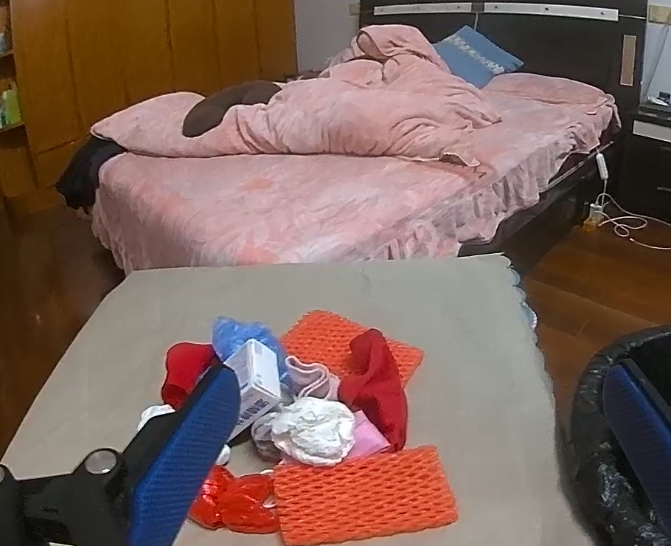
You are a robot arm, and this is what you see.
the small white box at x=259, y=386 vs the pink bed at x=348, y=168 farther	the pink bed
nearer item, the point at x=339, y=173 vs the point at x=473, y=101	the point at x=339, y=173
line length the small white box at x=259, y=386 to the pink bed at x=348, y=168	87.2 centimeters
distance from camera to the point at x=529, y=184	126.1 centimeters
